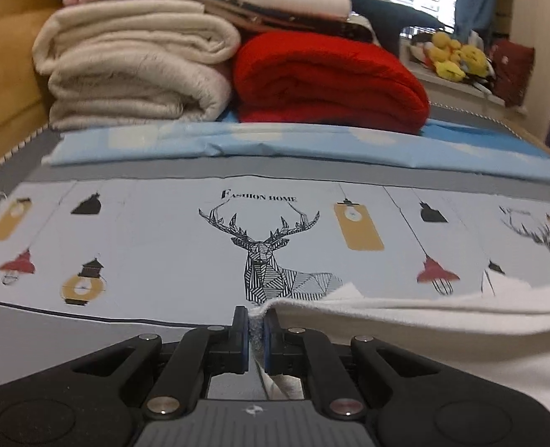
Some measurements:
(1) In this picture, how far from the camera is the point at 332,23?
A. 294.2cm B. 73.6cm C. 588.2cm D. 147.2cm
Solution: B
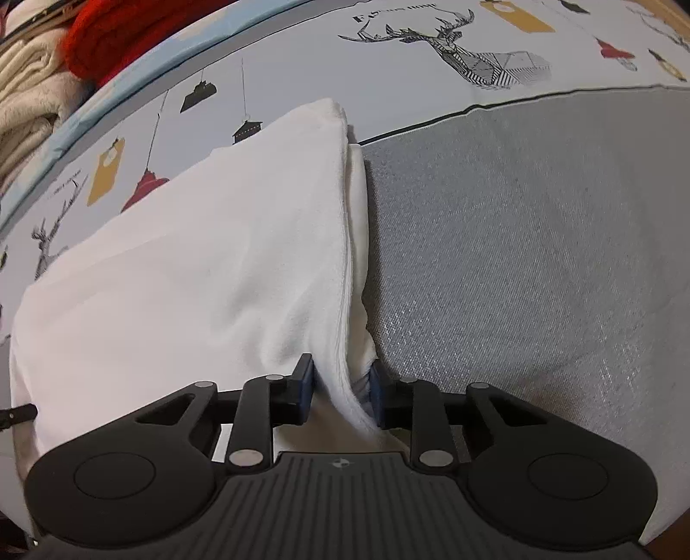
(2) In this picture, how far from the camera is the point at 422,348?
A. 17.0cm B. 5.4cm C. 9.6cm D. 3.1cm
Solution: A
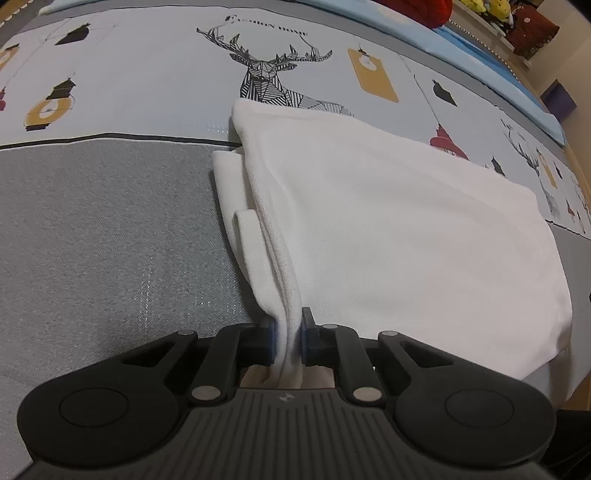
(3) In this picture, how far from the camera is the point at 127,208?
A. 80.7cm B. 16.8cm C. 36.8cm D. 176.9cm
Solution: B
